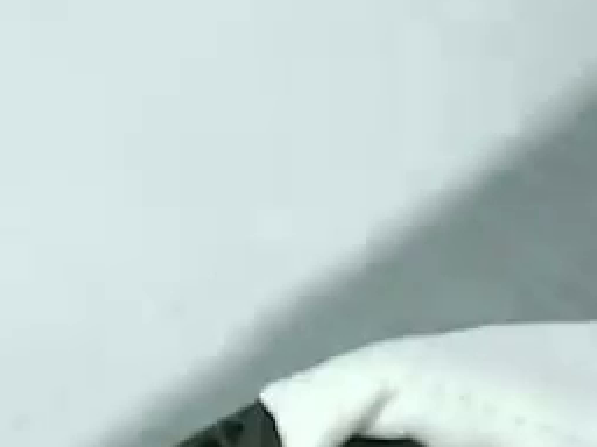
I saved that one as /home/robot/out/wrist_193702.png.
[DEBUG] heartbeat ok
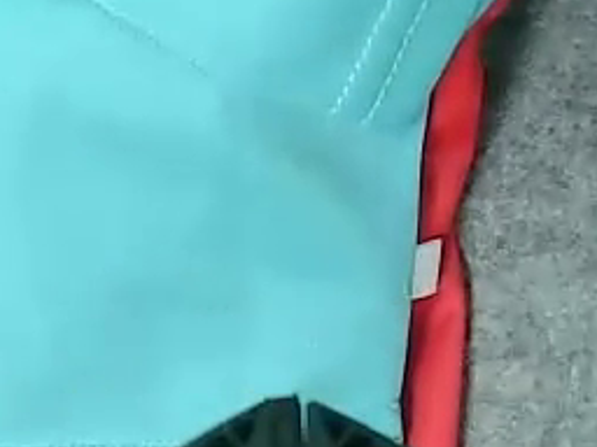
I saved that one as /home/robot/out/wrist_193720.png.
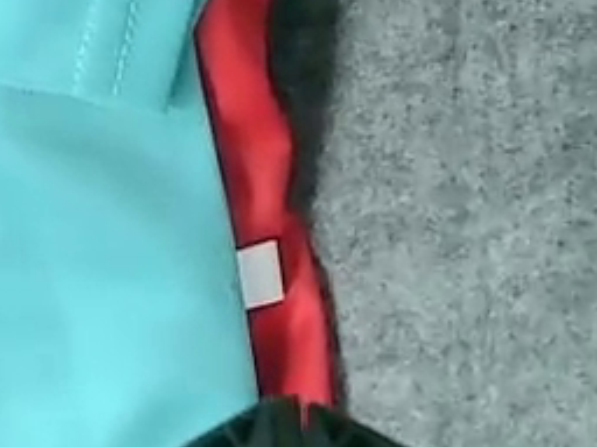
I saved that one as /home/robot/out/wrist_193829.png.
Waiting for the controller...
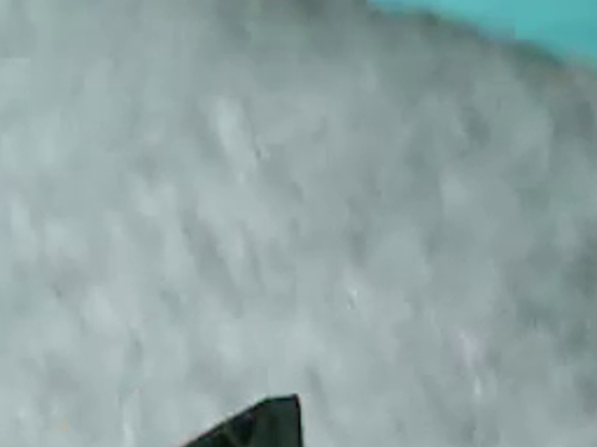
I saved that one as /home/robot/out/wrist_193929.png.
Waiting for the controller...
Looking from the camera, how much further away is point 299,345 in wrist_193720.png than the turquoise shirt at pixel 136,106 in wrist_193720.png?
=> 1.2 inches
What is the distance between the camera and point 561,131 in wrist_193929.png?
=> 6.6 inches
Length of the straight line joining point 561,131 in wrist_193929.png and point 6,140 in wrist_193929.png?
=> 3.5 inches
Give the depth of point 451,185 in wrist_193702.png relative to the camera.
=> 22.1 inches
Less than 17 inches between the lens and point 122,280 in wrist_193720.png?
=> Yes
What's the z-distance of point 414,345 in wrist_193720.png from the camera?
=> 9.7 inches
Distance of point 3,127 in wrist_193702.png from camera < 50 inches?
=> Yes
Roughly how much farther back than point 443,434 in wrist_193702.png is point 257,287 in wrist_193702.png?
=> 17.6 inches
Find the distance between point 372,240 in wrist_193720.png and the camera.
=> 8.6 inches
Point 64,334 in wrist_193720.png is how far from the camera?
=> 8.9 inches
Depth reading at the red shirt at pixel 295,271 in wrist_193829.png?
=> 9.1 inches
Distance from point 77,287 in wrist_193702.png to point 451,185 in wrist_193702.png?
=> 8.0 inches
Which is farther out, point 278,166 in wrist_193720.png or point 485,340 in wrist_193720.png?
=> Point 485,340 in wrist_193720.png
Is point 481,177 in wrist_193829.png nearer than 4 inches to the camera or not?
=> No
